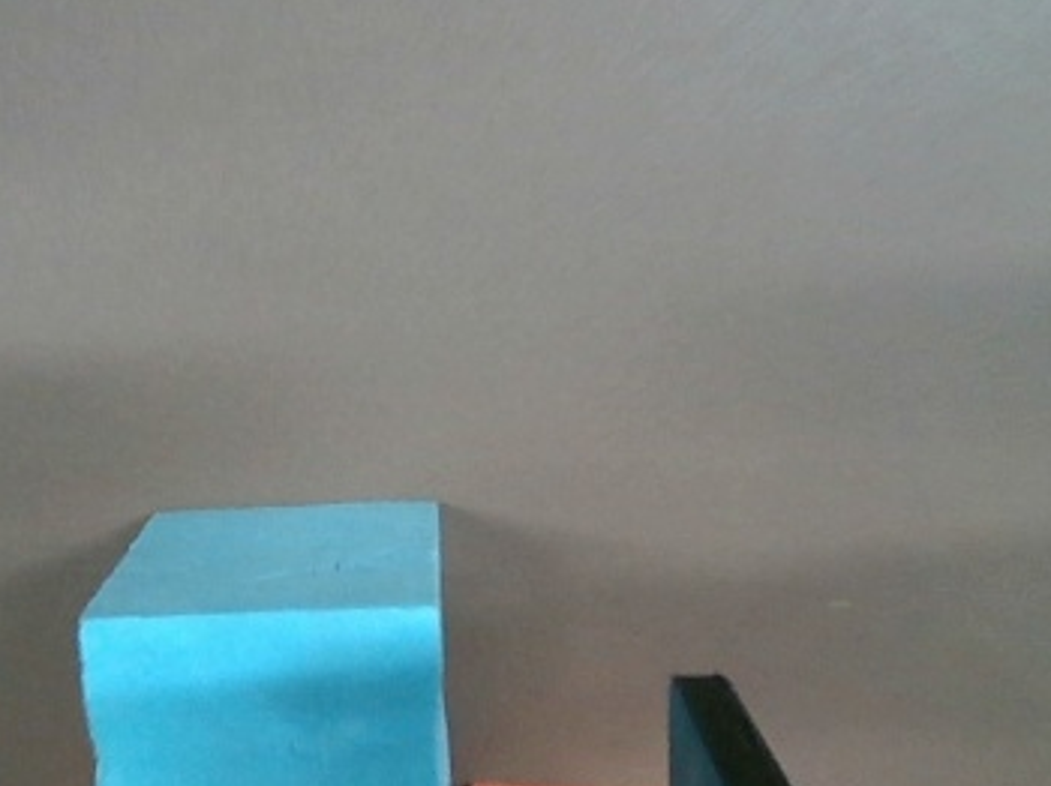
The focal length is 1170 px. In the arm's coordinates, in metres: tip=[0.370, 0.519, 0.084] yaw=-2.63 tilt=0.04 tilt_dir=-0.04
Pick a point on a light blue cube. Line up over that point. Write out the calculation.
Light blue cube: pixel (259, 640)
Going straight down, the gripper lands at: (346, 630)
Error right in the picture ≈ -0.014 m
Error up in the picture ≈ -0.002 m
Picture right, in the arm's axes = (cos(yaw), sin(yaw)) = (cos(-2.63), sin(-2.63)) = (-0.872, -0.490)
Picture up, in the arm's axes = (-sin(yaw), cos(yaw)) = (0.490, -0.872)
Move = error right × picture right + error up × picture up = -0.014 × (-0.872, -0.490) + (-0.002) × (0.490, -0.872) = (0.011, 0.009) m
Target = tip + move = (0.370, 0.519) + (0.011, 0.009) = (0.381, 0.528) m
Length of the move = √(0.011² + 0.009²) = 0.014 m
Lined up already (within 0.02 m)? 0.014 < 0.02, so yes
